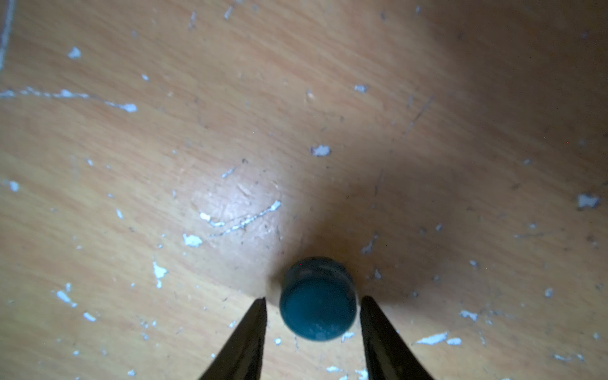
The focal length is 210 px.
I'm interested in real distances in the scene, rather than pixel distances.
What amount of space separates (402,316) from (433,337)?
0.020m

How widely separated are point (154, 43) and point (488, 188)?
13.5 centimetres

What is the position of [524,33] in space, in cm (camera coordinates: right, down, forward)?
(7.0, -4.7, 6.9)

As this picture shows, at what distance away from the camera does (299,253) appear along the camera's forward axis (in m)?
0.095

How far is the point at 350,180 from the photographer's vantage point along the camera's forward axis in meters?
0.085

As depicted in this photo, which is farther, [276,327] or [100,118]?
[276,327]

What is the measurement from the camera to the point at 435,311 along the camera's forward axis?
0.098 m

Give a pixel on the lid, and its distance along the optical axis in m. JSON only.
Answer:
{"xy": [318, 302], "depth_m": 0.083}

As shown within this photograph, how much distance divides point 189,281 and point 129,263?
30 mm

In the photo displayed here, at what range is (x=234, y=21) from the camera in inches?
2.88

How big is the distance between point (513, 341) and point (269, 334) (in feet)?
0.382

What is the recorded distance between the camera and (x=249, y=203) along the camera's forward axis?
0.296 ft

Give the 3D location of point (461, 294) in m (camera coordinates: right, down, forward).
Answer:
(0.068, 0.044, 0.095)

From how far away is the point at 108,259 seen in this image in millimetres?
102

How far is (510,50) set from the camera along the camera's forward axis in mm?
70

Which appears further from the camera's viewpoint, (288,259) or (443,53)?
(288,259)

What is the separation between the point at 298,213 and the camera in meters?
0.090
